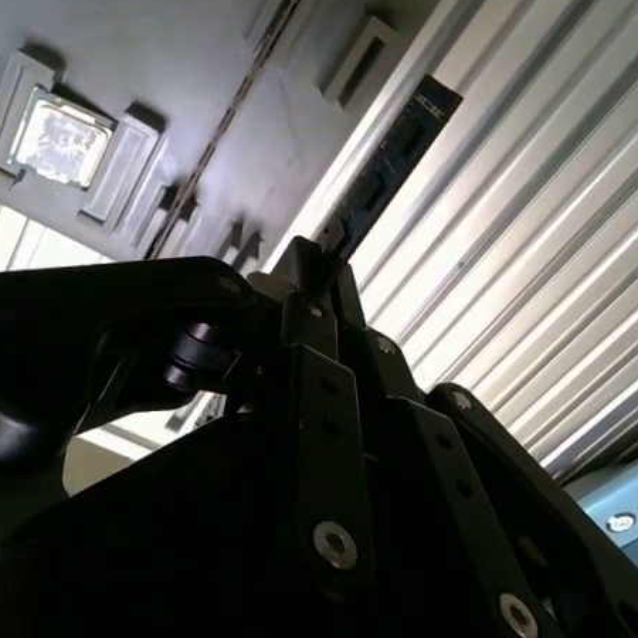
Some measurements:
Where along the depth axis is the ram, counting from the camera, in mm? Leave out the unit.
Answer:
135
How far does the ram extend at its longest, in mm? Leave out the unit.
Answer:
49
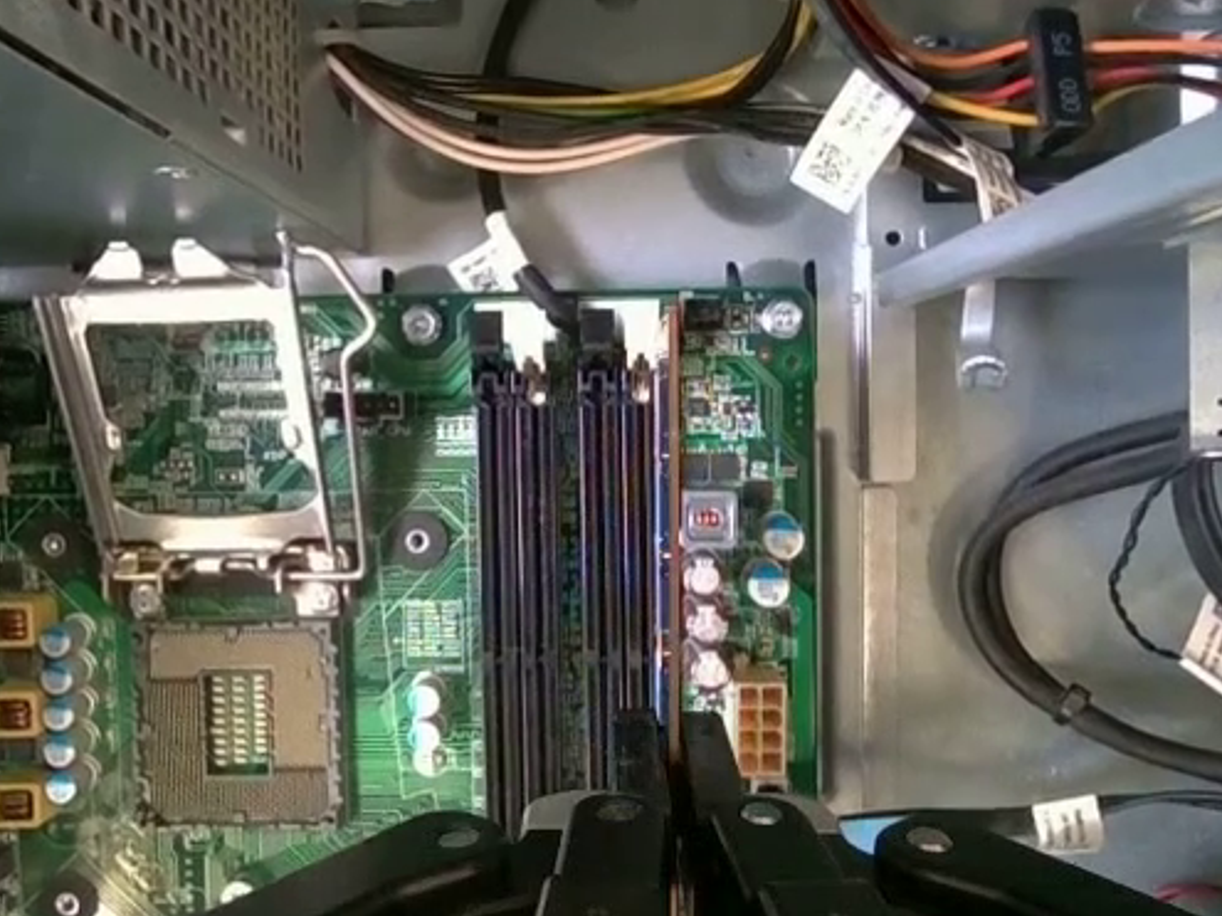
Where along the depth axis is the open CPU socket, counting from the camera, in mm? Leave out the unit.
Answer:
200
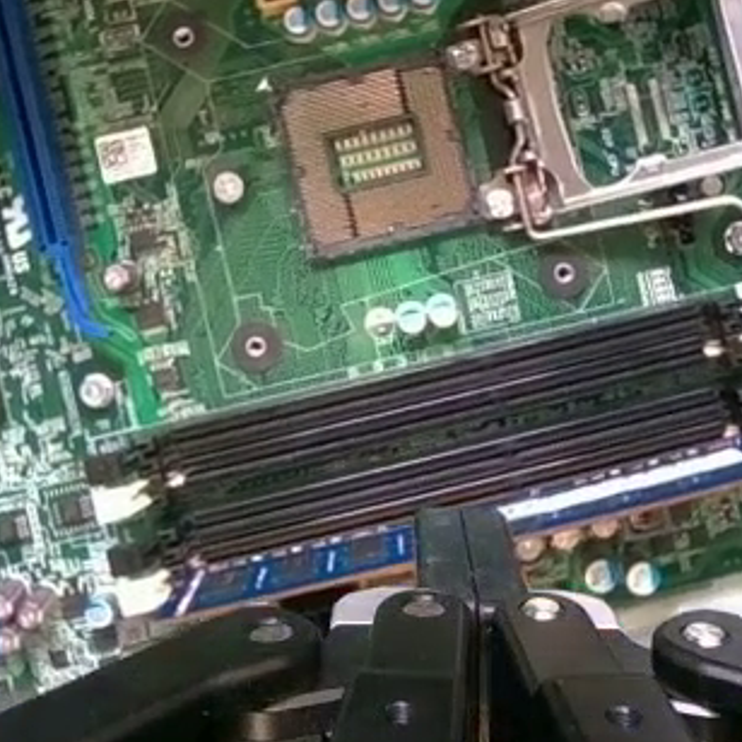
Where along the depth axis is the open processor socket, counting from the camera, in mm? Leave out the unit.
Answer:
227
